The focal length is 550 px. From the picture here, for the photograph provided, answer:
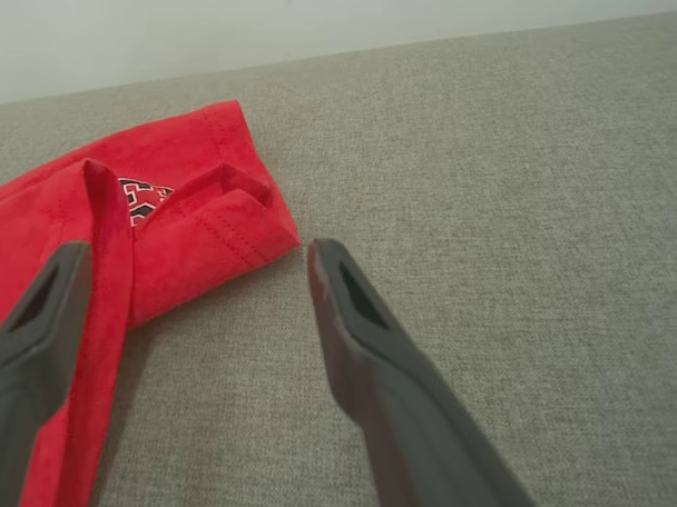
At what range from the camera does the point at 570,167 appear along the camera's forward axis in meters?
0.245

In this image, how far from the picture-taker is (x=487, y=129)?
27.0cm

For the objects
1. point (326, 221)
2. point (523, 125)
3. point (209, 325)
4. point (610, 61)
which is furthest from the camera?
point (610, 61)

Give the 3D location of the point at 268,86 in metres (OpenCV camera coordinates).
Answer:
(-0.043, -0.107, 0.342)

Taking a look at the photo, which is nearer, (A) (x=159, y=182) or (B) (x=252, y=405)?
(B) (x=252, y=405)

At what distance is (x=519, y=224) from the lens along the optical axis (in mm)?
223

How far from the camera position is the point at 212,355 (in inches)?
7.45

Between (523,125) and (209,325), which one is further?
(523,125)

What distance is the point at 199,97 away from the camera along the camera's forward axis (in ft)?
1.103

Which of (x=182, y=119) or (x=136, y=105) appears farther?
(x=136, y=105)

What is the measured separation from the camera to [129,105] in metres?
0.344

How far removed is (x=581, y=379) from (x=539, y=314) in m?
0.024

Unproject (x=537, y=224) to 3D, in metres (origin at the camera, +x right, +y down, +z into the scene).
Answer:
(0.072, -0.012, 0.223)

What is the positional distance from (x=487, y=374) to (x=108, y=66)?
495 millimetres

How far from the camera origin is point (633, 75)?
0.985 feet

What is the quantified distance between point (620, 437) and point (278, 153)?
6.89 inches

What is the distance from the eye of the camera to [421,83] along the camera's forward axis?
1.039ft

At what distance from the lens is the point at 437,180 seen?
9.62 inches

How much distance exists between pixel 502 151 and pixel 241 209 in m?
0.127

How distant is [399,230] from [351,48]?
0.345 metres

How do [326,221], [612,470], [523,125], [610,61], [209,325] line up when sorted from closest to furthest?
1. [612,470]
2. [209,325]
3. [326,221]
4. [523,125]
5. [610,61]

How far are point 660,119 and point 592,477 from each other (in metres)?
0.173

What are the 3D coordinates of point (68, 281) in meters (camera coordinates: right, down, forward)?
(-0.046, 0.005, 0.088)
